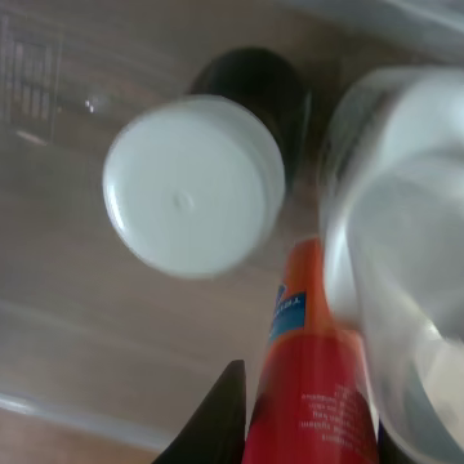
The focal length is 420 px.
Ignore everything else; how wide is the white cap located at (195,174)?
Around 3.2 centimeters.
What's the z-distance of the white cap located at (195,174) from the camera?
Around 6.8 centimeters.
